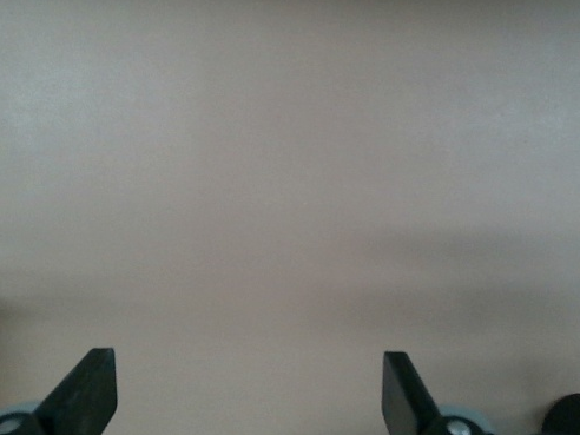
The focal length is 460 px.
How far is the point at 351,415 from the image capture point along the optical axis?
0.562 meters

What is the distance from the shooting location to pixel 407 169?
52.5 centimetres

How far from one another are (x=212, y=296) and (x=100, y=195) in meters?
0.172

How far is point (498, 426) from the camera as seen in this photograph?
574mm

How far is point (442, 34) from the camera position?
506 millimetres

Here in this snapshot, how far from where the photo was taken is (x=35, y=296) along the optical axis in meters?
0.523

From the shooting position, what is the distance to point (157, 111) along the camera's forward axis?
0.502 meters

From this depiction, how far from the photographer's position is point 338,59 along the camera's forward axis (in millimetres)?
504

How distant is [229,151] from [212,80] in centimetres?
8.1

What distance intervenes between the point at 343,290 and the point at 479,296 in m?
0.163

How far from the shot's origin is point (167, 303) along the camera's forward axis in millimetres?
532

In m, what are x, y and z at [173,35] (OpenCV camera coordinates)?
(-0.128, -0.201, 0.492)

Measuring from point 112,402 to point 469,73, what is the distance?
1.646 feet

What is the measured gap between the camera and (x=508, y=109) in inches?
20.51

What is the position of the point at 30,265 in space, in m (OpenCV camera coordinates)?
(-0.298, 0.055, 0.518)

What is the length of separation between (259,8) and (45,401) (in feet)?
1.535

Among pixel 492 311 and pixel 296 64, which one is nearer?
pixel 296 64

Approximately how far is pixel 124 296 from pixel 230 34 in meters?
0.321

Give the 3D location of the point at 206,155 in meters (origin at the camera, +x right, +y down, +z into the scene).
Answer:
(-0.094, -0.071, 0.511)

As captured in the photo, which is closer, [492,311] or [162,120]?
[162,120]

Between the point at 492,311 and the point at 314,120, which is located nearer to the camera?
the point at 314,120
